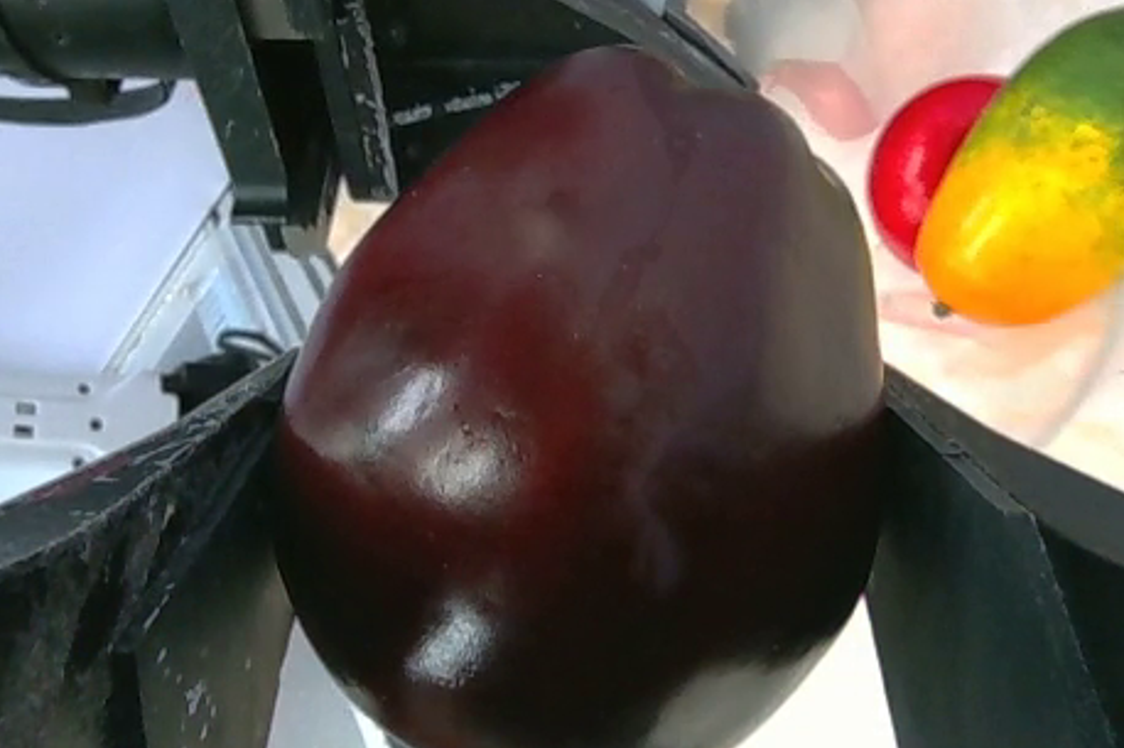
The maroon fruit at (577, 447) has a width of 7.9 cm.
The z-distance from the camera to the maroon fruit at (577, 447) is 8.8 cm.
